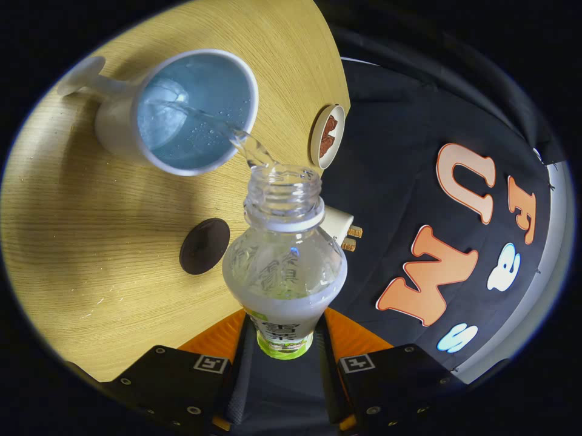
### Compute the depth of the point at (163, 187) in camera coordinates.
About 181 millimetres

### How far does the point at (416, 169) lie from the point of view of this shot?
About 583 millimetres

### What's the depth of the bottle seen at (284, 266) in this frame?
About 78 millimetres

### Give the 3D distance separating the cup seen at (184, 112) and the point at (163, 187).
About 94 millimetres

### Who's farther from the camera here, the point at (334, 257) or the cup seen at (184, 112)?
The cup seen at (184, 112)

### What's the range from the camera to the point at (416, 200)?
About 574 millimetres

